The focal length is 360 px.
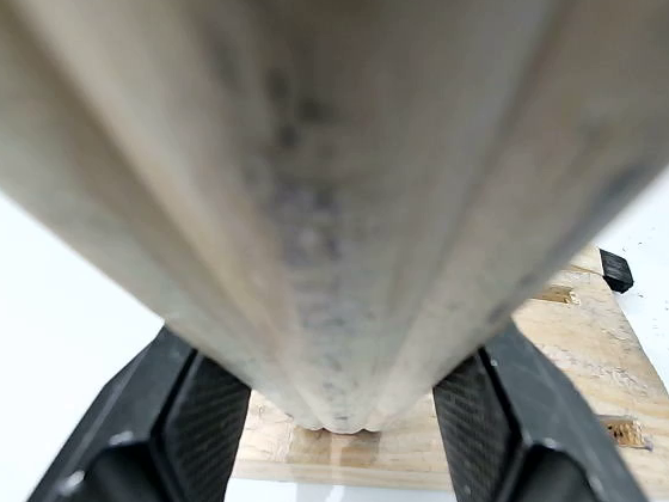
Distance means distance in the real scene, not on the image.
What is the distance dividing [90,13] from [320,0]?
1.6 centimetres

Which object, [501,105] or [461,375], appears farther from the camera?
[461,375]

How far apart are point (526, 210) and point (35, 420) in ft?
0.660

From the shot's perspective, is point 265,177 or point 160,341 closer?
point 265,177

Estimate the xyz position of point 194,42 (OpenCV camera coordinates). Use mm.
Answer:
(-10, -15, 27)

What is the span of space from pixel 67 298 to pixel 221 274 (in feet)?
0.624

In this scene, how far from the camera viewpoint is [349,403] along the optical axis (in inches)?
3.01

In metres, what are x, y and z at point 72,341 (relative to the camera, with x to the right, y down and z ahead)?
(-0.124, 0.043, 0.177)

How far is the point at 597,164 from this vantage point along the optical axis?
32 millimetres

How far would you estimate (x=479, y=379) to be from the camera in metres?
0.060

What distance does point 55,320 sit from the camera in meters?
0.182

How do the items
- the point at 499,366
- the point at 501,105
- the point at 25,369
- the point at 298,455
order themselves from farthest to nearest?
the point at 25,369, the point at 298,455, the point at 499,366, the point at 501,105

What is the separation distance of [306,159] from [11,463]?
0.625 ft

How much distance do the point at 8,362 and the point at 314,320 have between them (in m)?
0.189

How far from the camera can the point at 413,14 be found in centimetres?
2.5

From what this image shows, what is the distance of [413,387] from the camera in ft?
0.239

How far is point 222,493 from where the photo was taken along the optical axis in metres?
0.072

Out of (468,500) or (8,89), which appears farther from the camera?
(468,500)

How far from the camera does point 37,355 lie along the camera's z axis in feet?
0.559

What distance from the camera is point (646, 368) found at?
6.08 inches

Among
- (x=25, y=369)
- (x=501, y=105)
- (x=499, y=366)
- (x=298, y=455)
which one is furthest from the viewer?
(x=25, y=369)

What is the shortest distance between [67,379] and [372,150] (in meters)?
0.194

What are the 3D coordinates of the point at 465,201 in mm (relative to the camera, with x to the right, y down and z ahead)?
(13, -5, 34)
